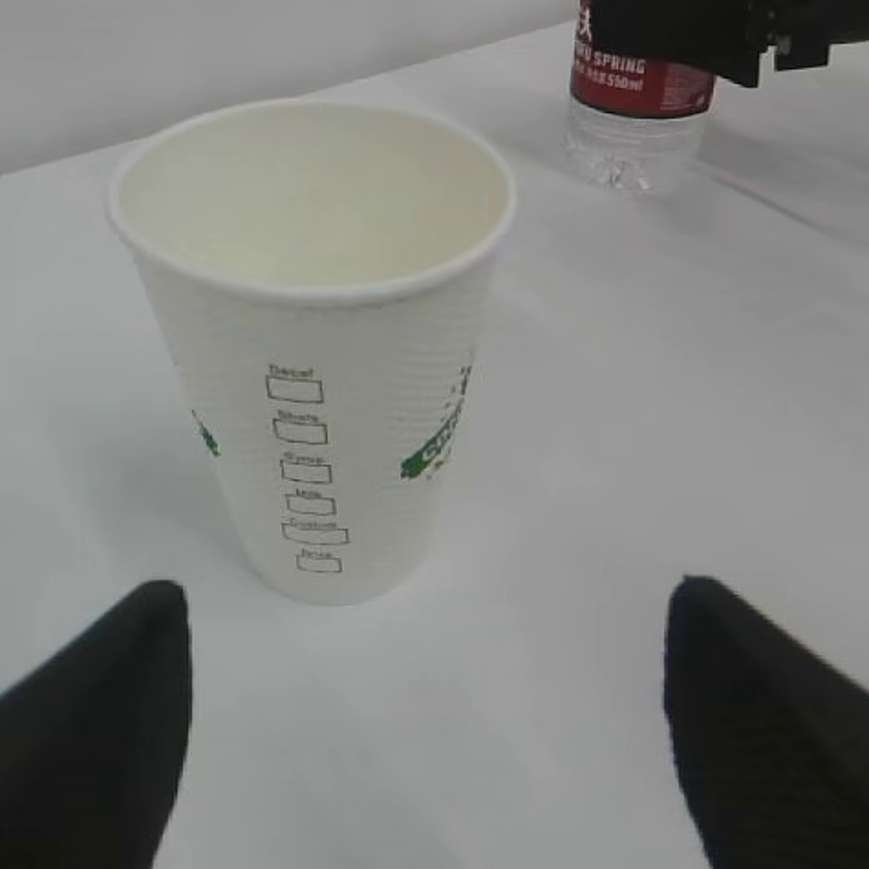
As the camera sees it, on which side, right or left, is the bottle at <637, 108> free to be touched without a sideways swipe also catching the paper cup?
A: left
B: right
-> B: right
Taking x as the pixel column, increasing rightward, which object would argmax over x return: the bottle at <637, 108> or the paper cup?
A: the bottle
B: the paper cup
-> A: the bottle
